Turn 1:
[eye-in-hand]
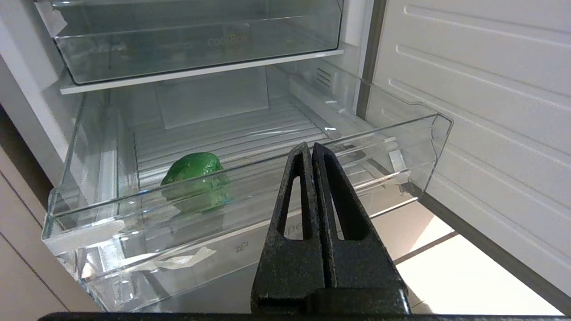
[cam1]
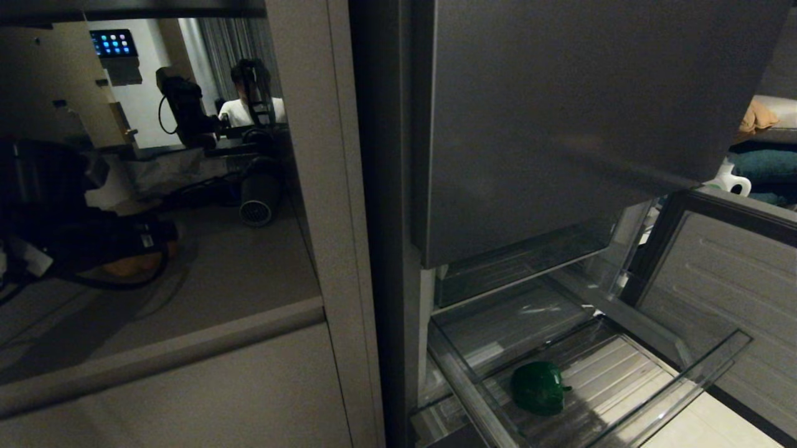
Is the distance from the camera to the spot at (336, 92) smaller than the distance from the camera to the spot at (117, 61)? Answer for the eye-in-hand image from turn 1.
No.
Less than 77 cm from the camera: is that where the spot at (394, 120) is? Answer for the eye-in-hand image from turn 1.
Yes.
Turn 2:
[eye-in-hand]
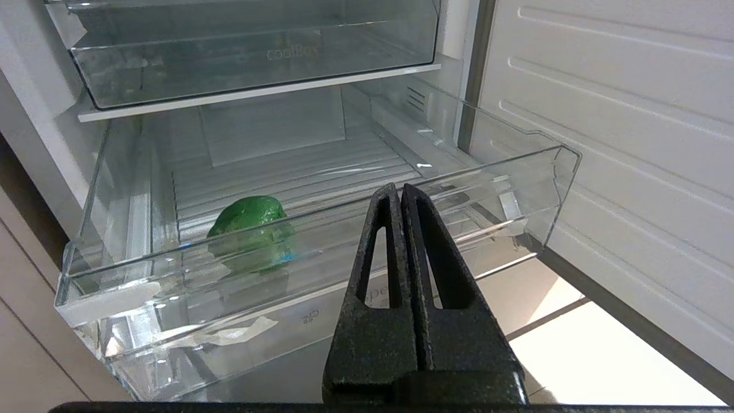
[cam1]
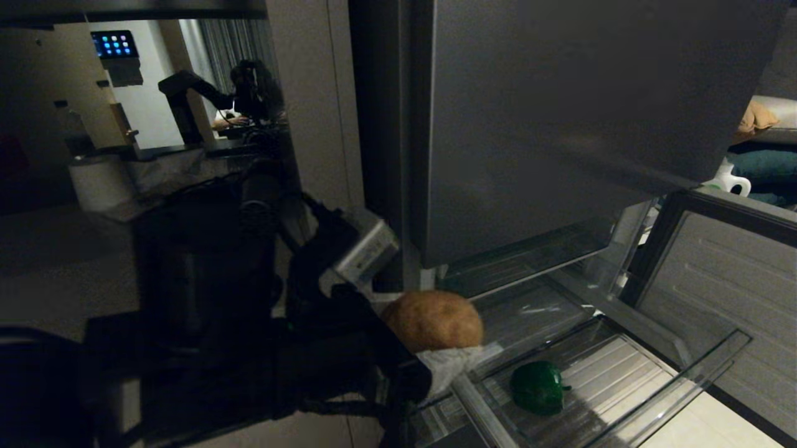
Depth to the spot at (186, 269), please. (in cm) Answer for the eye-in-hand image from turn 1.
Approximately 28.7 cm.
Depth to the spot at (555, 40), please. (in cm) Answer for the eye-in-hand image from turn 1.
Approximately 26.2 cm.
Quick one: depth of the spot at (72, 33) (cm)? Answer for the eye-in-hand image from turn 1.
Approximately 34.3 cm.
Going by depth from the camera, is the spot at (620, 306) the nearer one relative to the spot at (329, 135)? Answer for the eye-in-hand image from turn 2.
Yes.
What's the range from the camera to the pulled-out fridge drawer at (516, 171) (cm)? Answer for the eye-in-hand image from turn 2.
Approximately 34.4 cm.
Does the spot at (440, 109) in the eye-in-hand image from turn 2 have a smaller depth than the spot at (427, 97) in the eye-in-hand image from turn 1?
No.
